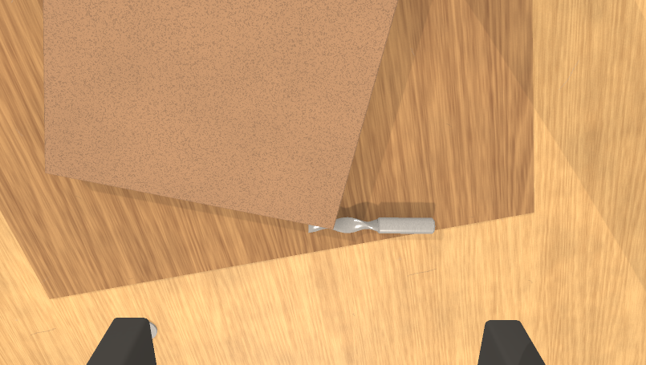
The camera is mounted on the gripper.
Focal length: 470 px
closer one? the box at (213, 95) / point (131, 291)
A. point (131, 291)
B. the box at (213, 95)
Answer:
B. the box at (213, 95)
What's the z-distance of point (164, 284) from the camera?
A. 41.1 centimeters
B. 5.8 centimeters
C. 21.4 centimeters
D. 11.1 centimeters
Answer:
A. 41.1 centimeters
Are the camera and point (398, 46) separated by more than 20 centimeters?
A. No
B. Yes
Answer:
B. Yes
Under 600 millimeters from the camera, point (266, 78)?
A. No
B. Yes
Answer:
B. Yes
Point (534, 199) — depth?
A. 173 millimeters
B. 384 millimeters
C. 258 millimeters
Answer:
B. 384 millimeters
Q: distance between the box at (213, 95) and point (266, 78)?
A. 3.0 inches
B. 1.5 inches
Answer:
B. 1.5 inches
